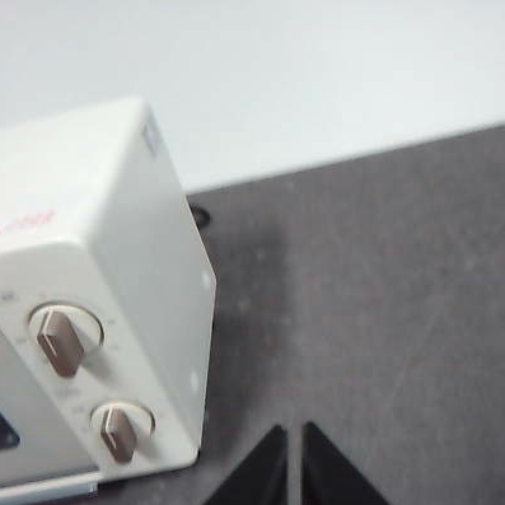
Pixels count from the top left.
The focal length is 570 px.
sideways offset of the oven @ [41, 307] from fingertips: left 123 millimetres
end effector approach offset of the oven @ [41, 307]: 159 millimetres
